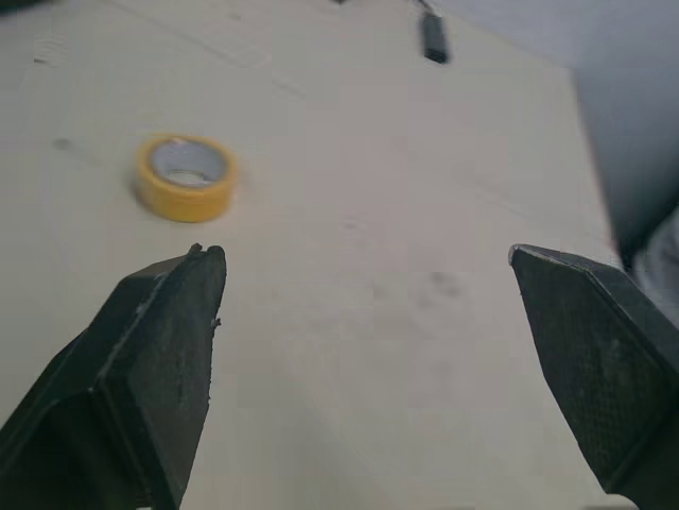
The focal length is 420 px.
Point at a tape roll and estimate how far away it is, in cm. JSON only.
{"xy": [187, 174], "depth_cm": 22.4}
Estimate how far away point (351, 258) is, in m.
0.239
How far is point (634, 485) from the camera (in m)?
0.062
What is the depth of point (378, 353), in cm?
19.7
